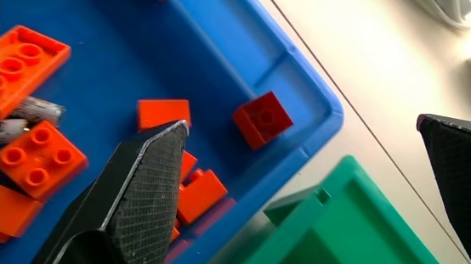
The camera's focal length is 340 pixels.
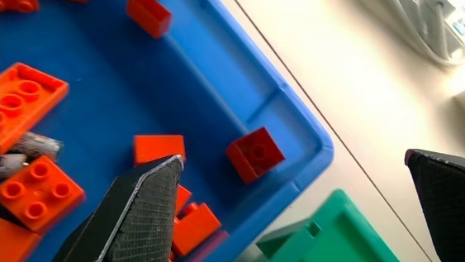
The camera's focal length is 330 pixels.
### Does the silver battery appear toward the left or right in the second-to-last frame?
Left.

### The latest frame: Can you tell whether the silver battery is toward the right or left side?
Left.

